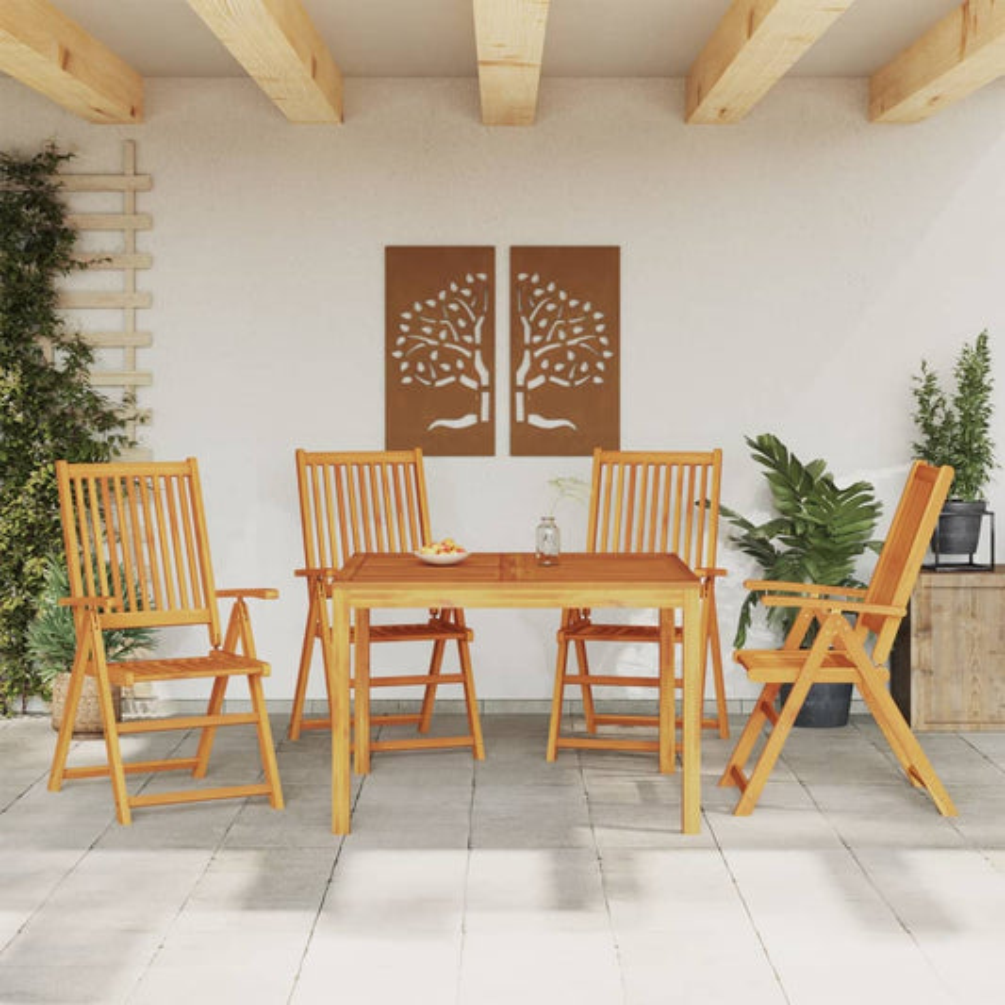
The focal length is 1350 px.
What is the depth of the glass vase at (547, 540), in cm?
495.7
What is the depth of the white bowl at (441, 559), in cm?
487.1
